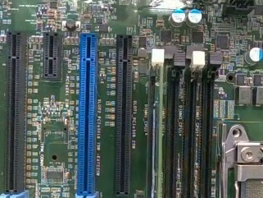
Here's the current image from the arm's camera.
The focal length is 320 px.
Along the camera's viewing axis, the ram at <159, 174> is 0.179 meters out.
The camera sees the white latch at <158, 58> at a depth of 0.176 meters.
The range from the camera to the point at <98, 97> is 0.192 meters.
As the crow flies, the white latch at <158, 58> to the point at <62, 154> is 0.078 meters.
